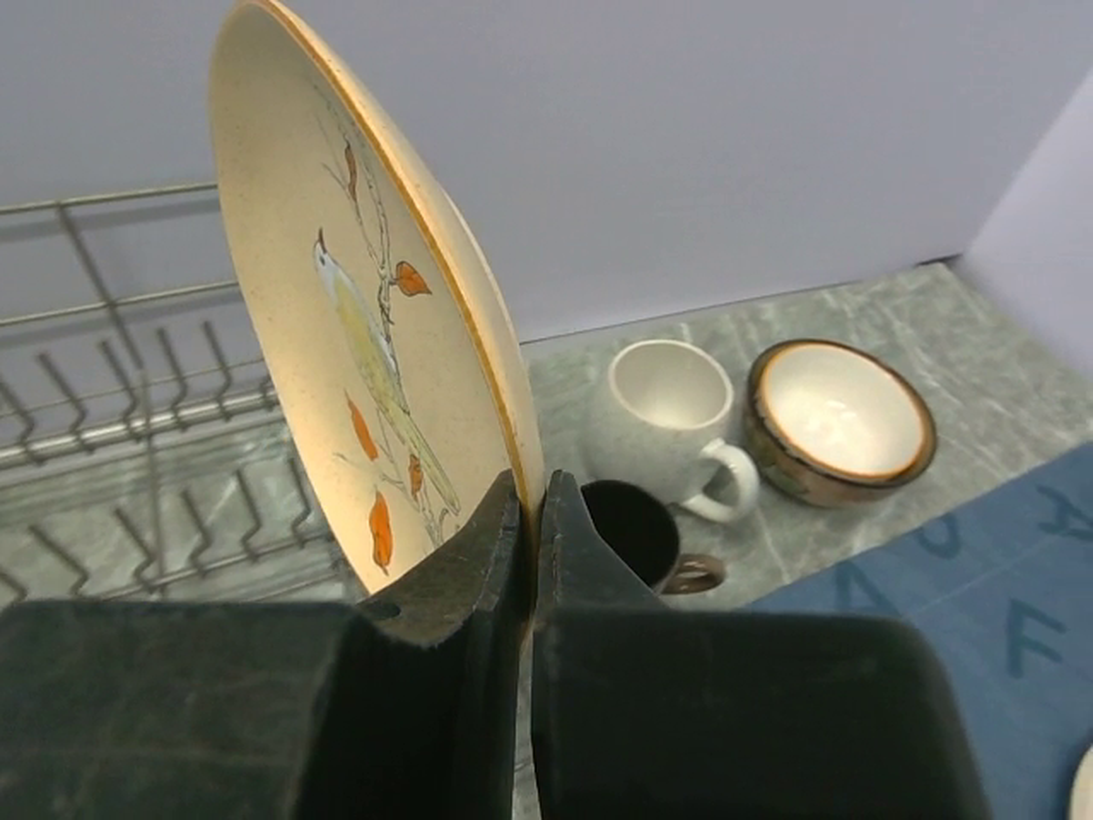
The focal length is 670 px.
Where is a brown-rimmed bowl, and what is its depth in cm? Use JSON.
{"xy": [841, 431], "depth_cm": 48.5}
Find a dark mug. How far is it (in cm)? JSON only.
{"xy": [636, 525], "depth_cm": 36.9}
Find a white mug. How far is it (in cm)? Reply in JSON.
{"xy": [661, 400], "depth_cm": 45.8}
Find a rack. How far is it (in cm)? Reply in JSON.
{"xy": [176, 494], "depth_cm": 42.5}
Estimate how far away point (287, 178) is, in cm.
19.6
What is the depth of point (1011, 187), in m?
0.661
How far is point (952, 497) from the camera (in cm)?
49.7
